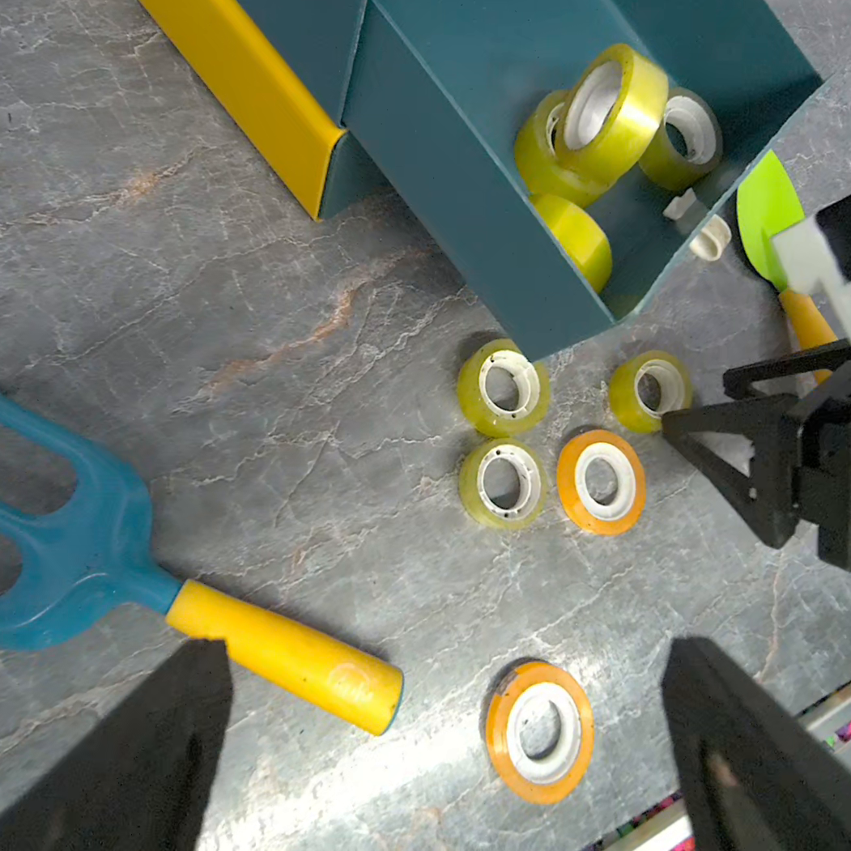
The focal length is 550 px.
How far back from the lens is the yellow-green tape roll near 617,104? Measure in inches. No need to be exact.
8 inches.
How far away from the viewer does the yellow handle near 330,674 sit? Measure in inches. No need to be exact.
9 inches.
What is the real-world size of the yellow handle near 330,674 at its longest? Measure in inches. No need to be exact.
4 inches.
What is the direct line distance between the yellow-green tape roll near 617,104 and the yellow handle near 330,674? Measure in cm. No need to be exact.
24 centimeters.
